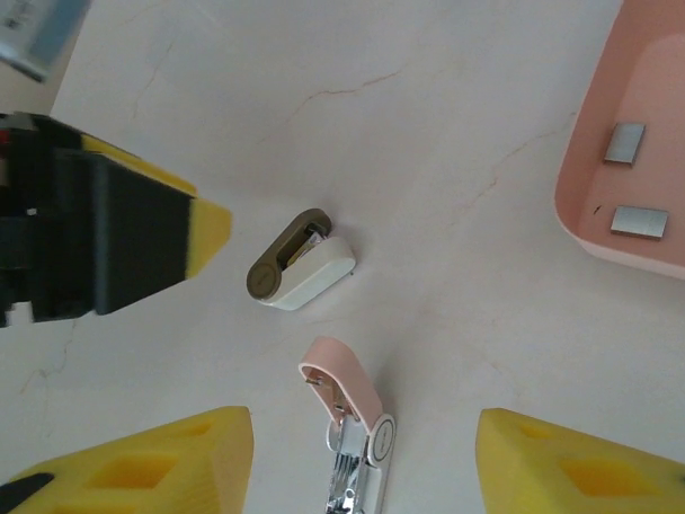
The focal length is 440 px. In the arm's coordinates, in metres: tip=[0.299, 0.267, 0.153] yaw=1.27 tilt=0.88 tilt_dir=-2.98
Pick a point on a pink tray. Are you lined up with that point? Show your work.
Pink tray: pixel (677, 79)
Where the gripper would land if lowered straight down: (499, 415)
Error right in the picture ≈ 0.096 m
Error up in the picture ≈ 0.153 m
Picture right, in the arm's axes = (cos(yaw), sin(yaw)) = (cos(1.27), sin(1.27)) = (0.296, 0.955)
Picture up, in the arm's axes = (-sin(yaw), cos(yaw)) = (-0.955, 0.296)
Move = error right * picture right + error up * picture up = 0.096 * (0.296, 0.955) + 0.153 * (-0.955, 0.296) = (-0.118, 0.137) m
New position = tip + move = (0.299, 0.267) + (-0.118, 0.137) = (0.181, 0.404) m
Length of the move = sqrt((-0.118)^2 + 0.137^2) = 0.181 m
Lined up (within 0.02 m)? 0.181 >= 0.02, so no
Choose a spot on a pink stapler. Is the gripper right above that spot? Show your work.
Pink stapler: pixel (353, 441)
Where the gripper would land if lowered straight down: (499, 415)
Error right in the picture ≈ -0.068 m
Error up in the picture ≈ -0.014 m
Picture right, in the arm's axes = (cos(yaw), sin(yaw)) = (cos(1.27), sin(1.27)) = (0.296, 0.955)
Picture up, in the arm's axes = (-sin(yaw), cos(yaw)) = (-0.955, 0.296)
Move = error right * picture right + error up * picture up = -0.068 * (0.296, 0.955) + (-0.014) * (-0.955, 0.296) = (-0.007, -0.069) m
New position = tip + move = (0.299, 0.267) + (-0.007, -0.069) = (0.292, 0.198) m
Length of the move = sqrt((-0.007)^2 + (-0.069)^2) = 0.069 m
Lined up (within 0.02 m)? 0.069 >= 0.02, so no
